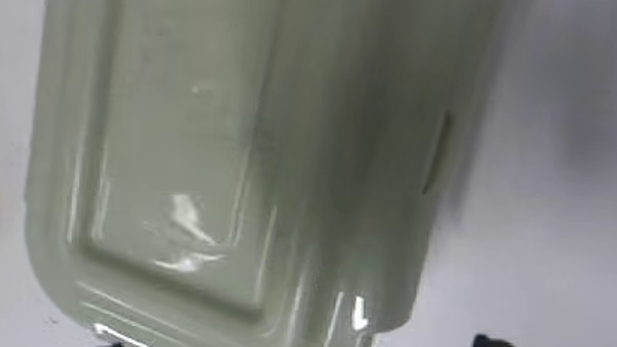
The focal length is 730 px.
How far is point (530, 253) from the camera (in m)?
0.198
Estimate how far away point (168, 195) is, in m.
0.173
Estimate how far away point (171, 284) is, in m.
0.178
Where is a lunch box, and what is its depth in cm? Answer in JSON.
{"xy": [256, 133], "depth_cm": 16.0}
